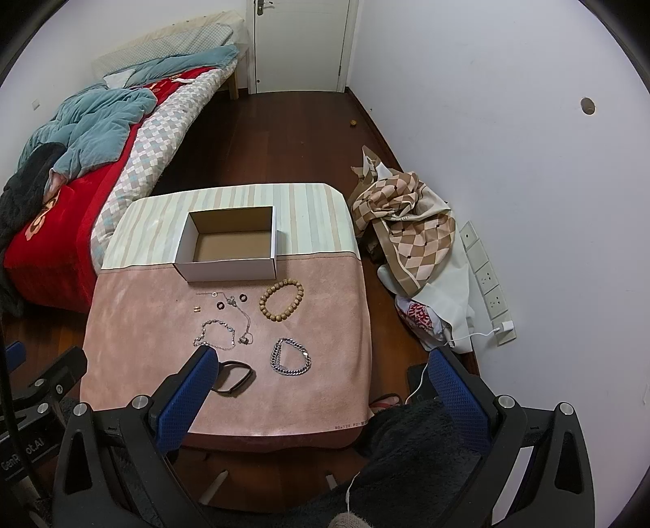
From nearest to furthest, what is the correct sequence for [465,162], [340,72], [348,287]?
[348,287] < [465,162] < [340,72]

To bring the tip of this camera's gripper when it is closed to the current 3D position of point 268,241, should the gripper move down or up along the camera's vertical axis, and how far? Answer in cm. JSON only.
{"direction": "up", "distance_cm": 10.7}

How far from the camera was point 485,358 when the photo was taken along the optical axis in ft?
2.386

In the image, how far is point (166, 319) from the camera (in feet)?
1.306

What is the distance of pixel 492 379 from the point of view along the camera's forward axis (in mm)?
677

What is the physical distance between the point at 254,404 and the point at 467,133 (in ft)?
3.376

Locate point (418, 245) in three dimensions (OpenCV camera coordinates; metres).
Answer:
(0.340, -0.111, 0.848)

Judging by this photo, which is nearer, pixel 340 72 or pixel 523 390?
pixel 523 390

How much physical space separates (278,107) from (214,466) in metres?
2.345

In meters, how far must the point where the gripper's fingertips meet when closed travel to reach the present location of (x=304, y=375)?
0.283

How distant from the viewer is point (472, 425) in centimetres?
6.5

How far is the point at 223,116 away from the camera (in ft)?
5.352

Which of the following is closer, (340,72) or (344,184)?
(344,184)

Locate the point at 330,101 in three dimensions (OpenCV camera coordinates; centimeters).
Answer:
(6.3, -159.1, 187.3)

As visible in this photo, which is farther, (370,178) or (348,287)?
(370,178)

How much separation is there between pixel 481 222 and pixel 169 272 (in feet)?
3.044

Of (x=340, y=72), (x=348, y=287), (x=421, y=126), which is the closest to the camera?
(x=348, y=287)

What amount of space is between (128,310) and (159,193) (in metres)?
1.081

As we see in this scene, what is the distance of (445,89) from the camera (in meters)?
0.732

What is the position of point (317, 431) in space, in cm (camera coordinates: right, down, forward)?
(-0.9, 24.1, 33.6)

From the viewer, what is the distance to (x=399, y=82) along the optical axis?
1.069 m

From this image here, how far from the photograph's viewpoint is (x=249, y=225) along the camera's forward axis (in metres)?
0.491

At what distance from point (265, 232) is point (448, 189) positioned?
795 mm

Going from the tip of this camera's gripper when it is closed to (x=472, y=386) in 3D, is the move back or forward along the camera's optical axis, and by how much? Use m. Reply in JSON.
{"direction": "back", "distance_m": 0.055}

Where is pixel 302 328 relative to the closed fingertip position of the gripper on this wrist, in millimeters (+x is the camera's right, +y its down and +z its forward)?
(-37, 53, 291)

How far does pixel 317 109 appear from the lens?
176.2cm

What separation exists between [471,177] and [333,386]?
2.718ft
